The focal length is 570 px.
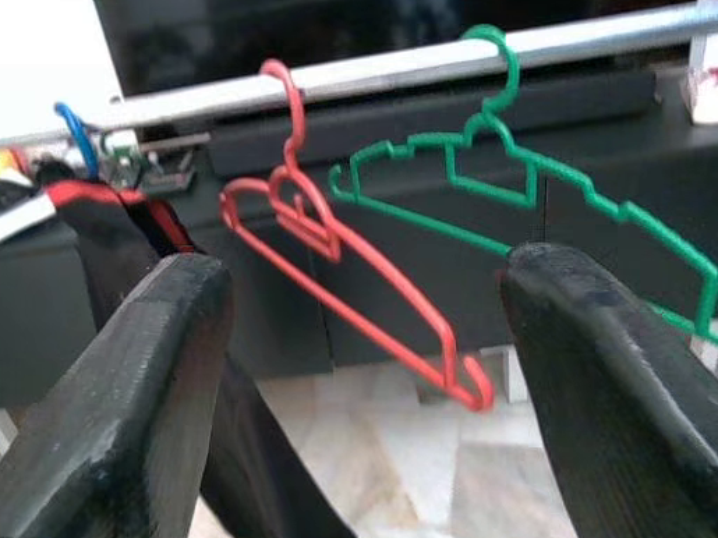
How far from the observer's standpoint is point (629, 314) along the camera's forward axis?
0.073 meters

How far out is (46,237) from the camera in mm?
894

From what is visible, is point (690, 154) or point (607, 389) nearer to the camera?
point (607, 389)

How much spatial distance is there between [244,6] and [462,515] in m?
0.954

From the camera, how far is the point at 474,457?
1.100 metres

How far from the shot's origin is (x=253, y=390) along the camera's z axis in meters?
0.386

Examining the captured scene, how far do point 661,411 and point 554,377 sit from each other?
0.078 feet

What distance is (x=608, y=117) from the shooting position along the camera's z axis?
0.991 metres

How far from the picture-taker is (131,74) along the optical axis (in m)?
1.004

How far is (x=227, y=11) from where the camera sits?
95.4 cm

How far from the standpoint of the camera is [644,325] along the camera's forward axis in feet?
0.233

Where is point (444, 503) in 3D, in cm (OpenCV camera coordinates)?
(15.0, 41.5, 102.9)

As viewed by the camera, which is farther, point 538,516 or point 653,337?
point 538,516

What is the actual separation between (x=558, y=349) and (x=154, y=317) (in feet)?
0.183

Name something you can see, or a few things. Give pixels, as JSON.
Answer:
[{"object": "red hanger", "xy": [343, 247]}]

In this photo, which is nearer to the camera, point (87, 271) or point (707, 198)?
point (87, 271)

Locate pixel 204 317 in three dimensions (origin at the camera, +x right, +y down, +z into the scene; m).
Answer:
(-0.022, 0.007, 0.081)

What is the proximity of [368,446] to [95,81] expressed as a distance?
36.36 inches
